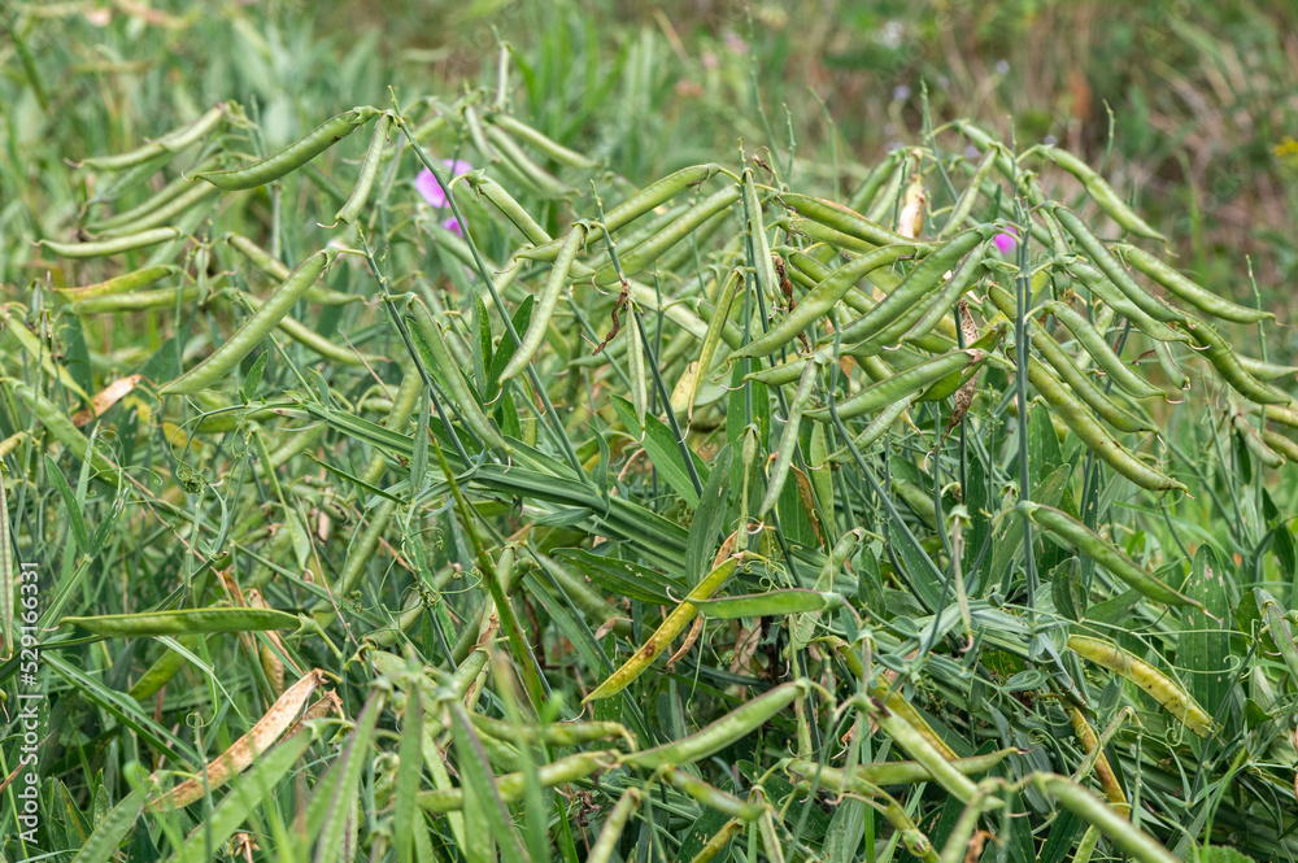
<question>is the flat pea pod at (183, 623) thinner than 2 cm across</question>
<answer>Yes.</answer>
